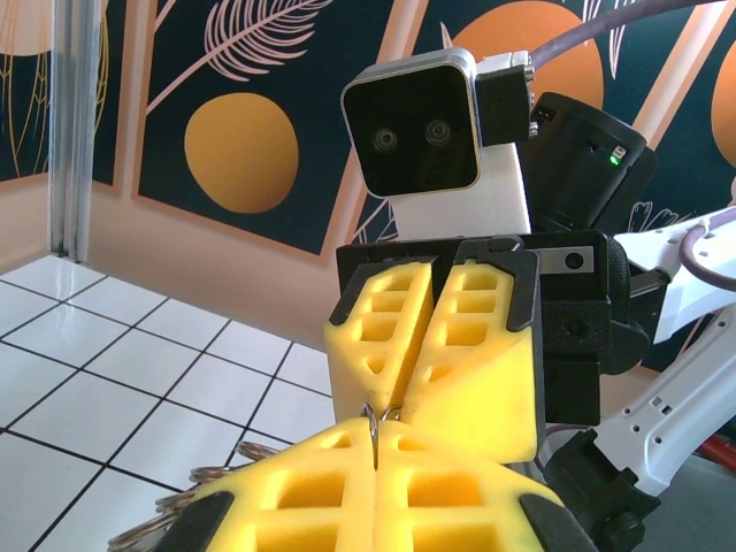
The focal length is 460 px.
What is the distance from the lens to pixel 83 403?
474 millimetres

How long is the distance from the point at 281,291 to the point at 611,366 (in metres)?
0.574

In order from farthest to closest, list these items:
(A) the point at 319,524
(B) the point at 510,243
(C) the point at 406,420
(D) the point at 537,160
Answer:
(D) the point at 537,160 → (B) the point at 510,243 → (C) the point at 406,420 → (A) the point at 319,524

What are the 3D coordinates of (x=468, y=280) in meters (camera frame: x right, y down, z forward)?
(0.031, 0.000, 0.136)

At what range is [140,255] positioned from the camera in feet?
2.518

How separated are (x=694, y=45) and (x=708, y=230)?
1.334 ft

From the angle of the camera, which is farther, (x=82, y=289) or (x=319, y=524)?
(x=82, y=289)

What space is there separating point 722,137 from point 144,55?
0.801 metres

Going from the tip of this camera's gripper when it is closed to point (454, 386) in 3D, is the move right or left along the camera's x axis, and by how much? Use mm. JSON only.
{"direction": "right", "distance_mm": 18}

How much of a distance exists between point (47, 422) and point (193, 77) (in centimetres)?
48.1

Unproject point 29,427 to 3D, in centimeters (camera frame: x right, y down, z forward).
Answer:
(-32.2, 14.2, 43.1)

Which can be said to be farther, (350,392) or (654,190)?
(654,190)

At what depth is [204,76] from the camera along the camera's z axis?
0.645 metres

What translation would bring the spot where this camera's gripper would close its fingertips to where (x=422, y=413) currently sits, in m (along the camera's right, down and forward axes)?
(0.011, -0.005, 0.004)

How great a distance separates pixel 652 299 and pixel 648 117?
45.7 cm

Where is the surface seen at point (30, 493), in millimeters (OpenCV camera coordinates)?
(-282, 181, 379)

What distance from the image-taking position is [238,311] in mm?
780

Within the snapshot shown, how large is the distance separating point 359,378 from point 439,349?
0.021 meters

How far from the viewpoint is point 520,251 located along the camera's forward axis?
0.471ft

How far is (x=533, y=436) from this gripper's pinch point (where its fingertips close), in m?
0.044

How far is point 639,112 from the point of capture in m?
0.595

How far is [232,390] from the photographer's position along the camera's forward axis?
0.559m

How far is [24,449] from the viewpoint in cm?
41.0

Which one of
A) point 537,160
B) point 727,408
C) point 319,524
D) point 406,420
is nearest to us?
point 319,524

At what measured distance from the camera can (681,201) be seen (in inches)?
24.88

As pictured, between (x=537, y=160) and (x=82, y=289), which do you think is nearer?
(x=537, y=160)

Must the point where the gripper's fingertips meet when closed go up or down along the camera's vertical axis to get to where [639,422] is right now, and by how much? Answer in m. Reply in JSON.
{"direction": "down", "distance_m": 0.094}
